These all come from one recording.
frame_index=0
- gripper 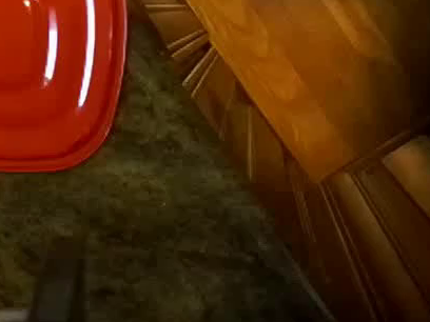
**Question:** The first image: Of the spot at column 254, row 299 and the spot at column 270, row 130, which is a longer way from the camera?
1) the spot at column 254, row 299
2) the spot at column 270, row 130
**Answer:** 2) the spot at column 270, row 130

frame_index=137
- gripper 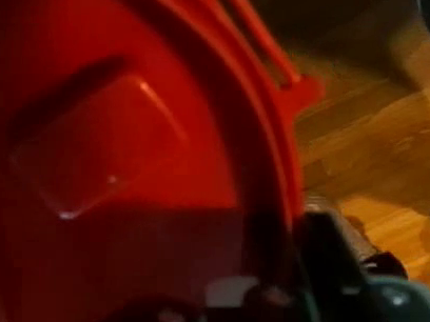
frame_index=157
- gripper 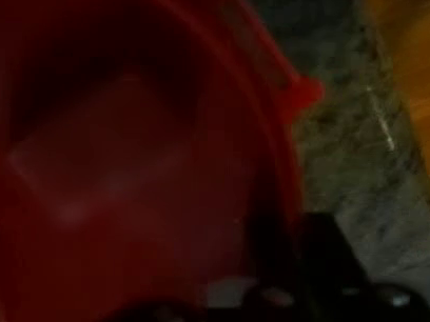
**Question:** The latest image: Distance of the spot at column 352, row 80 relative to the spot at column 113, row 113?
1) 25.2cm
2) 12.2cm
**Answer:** 1) 25.2cm

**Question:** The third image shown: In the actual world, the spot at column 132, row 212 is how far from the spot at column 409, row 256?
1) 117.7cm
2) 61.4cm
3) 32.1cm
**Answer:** 3) 32.1cm

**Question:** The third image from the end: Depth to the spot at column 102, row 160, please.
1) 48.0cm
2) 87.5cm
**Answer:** 1) 48.0cm

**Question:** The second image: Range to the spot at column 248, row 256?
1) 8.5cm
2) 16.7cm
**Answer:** 2) 16.7cm

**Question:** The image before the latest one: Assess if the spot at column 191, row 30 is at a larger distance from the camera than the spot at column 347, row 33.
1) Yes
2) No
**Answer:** 2) No

